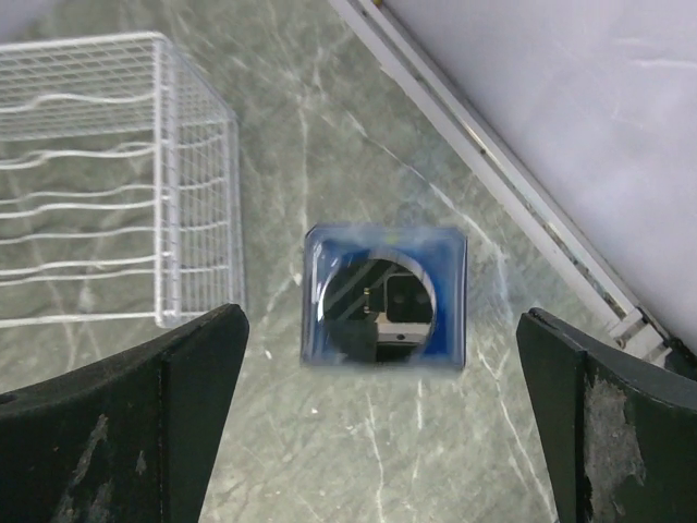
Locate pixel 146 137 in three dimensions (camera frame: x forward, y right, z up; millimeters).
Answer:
(485, -196, 121)

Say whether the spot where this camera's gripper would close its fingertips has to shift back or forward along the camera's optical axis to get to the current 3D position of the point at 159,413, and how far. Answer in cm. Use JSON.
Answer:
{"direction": "back", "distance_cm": 4.7}

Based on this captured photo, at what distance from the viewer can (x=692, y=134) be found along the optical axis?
0.25 meters

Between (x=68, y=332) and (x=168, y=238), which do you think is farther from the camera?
(x=68, y=332)

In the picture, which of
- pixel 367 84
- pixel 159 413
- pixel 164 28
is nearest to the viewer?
pixel 159 413

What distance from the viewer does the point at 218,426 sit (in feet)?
0.44

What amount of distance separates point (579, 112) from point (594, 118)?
15mm

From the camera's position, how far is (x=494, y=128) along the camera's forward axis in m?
0.47

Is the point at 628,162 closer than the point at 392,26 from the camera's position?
Yes

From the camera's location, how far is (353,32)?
18.75 inches

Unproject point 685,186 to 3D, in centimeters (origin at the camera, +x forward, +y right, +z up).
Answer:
(28.6, 22.1, 4.9)

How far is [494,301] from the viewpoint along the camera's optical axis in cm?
43.0

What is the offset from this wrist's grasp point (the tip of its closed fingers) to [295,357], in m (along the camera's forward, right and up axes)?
(0.299, -0.058, -0.072)

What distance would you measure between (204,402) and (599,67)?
30.0 centimetres

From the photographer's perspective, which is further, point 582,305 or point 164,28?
point 164,28

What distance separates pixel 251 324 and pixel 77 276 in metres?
0.17

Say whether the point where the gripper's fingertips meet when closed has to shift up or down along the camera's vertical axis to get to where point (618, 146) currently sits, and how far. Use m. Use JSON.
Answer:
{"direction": "up", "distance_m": 0.101}

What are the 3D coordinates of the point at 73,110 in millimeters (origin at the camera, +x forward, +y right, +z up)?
(483, -263, 146)

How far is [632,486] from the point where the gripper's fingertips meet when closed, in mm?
87

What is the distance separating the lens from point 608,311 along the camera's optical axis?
42.3cm

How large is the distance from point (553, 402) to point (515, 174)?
15.05 inches

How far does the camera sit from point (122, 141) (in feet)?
1.60

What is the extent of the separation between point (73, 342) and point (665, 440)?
20.31 inches

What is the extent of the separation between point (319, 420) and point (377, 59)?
35.3 cm

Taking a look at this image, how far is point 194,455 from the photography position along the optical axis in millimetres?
118

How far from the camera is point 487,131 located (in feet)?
1.57

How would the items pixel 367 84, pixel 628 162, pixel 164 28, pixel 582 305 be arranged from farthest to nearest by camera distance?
pixel 164 28 → pixel 367 84 → pixel 582 305 → pixel 628 162
